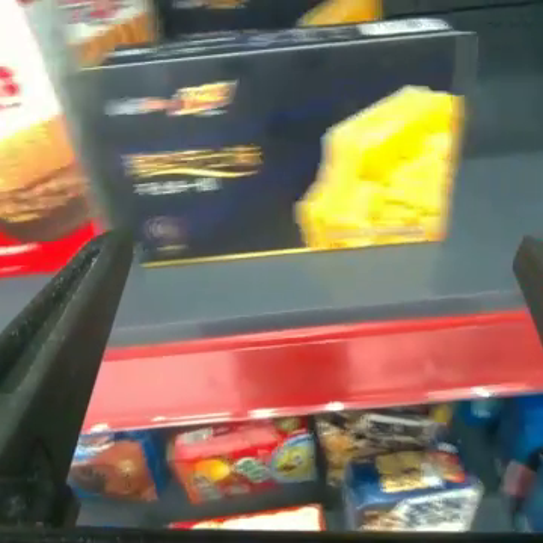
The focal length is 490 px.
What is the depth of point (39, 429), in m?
0.08
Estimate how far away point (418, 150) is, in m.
0.22
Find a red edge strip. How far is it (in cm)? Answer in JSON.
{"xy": [341, 367], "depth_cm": 22.0}
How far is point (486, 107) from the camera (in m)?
0.38
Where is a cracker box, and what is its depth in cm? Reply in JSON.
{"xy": [275, 165], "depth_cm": 22.6}
